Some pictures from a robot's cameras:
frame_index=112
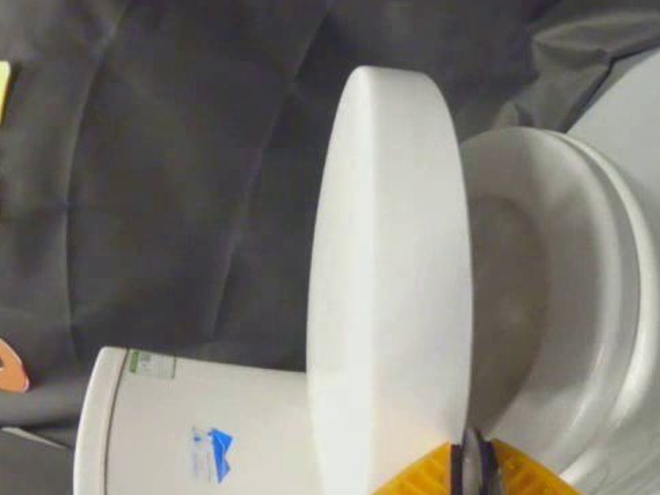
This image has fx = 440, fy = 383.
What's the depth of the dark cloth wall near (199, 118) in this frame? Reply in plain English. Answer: The dark cloth wall near (199, 118) sits about 826 mm away.
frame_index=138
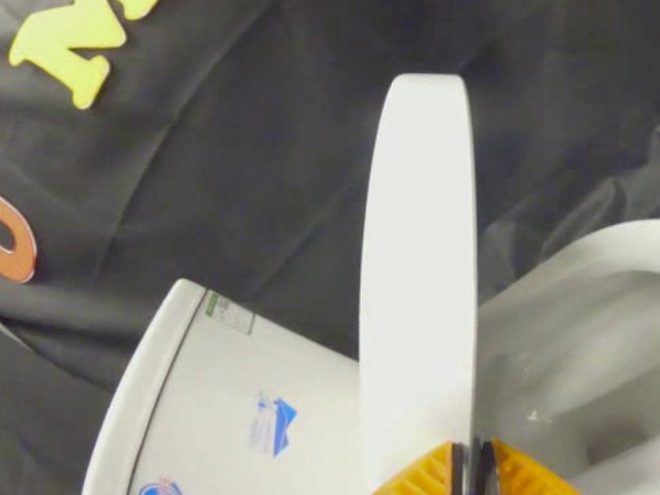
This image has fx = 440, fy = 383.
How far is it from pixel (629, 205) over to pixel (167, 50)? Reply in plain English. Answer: Around 1104 mm, point to point.
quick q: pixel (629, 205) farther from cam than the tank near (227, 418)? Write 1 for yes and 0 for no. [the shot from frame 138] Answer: 1
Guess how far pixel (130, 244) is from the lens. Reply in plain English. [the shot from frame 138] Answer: That's 1019 mm.
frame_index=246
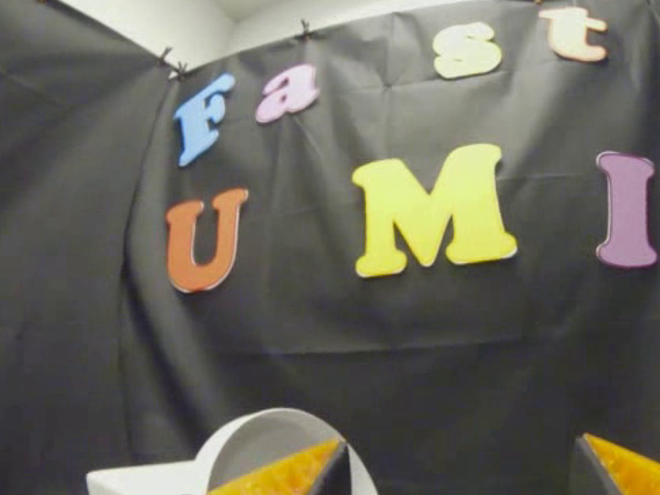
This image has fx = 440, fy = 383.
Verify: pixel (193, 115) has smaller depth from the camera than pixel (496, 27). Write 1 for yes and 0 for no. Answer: 0
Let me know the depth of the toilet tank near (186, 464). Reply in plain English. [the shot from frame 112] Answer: Its depth is about 431 mm.
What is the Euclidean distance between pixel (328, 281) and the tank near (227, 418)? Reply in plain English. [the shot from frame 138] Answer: Best guess: 687 mm.
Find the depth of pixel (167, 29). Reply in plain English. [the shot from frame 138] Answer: Somewhere near 711 mm.
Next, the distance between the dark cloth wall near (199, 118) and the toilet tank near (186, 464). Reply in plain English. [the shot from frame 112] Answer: Best guess: 696 mm.
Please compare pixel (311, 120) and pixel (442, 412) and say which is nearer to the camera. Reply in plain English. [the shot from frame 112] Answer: It looks like pixel (442, 412) is nearer.
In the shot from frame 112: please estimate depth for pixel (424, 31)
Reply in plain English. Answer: Maybe 775 mm.
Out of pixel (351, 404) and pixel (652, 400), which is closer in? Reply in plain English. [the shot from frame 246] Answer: Looks like pixel (652, 400).
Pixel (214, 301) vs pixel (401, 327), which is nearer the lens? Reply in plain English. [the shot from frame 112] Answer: I'd say pixel (401, 327).
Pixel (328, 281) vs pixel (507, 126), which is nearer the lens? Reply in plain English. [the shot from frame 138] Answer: The closer one is pixel (507, 126).
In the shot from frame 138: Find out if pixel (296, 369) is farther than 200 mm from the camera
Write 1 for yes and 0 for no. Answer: 1
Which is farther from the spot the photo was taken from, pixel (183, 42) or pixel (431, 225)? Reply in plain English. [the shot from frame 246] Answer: Looks like pixel (183, 42).
